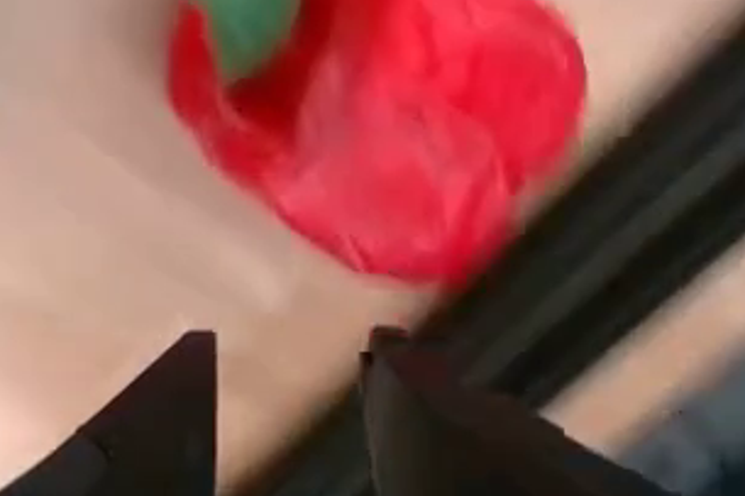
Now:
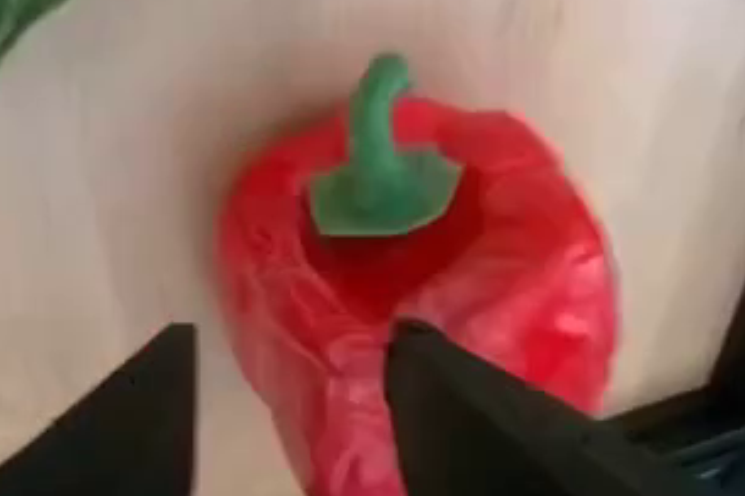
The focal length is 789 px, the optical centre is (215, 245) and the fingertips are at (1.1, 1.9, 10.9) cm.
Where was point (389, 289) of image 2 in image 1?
[288, 100]
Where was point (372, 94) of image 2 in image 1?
out of view
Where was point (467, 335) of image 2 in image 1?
[355, 116]
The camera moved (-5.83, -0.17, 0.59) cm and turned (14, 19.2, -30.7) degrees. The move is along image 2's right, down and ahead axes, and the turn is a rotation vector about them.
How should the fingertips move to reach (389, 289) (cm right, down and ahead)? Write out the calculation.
In image 1: (288, 100)
Lens distortion: small
Corrected for the turn = (288, 100) rotated by (-14, -19.2, 30.7) degrees = (45, 274)
Disparity in x = 45 − 389 = -344 px
Pixels from centre = 45 − 215 = -170 px
Depth = (focal length × move right − pixels from centre × move ahead) ÷ disparity = (789 × (-5.83) − (-170) × 0.59) ÷ (-344) = (-4599.87 − (-100.3)) ÷ (-344) = -4499.57 ÷ (-344) = 13.1 cm
Right of the camera = (x − centre x) × depth ÷ focal length = (389 − 215) × 13.1 ÷ 789 = 2.9 cm
Down from the camera = (y − centre y) × depth ÷ focal length = (289 − 245) × 13.1 ÷ 789 = 0.7 cm
From the fingertips = (right, down, depth) − fingertips = (2.9, 0.7, 13.1) − (1.1, 1.9, 10.9) = (1.8, -1.2, 2.2) cm
Between the fingers? no
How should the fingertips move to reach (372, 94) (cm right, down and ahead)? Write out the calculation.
In image 1: out of view, so can't triangulate
Estimated depth ≈ 13.4 cm
Right of the camera = (x − centre x) × depth ÷ focal length = (372 − 215) × 13.4 ÷ 789 = 2.7 cm
Down from the camera = (y − centre y) × depth ÷ focal length = (94 − 245) × 13.4 ÷ 789 = -2.6 cm
From the fingertips = (right, down, depth) − fingertips = (2.7, -2.6, 13.4) − (1.1, 1.9, 10.9) = (1.6, -4.5, 2.5) cm
Between the fingers? no
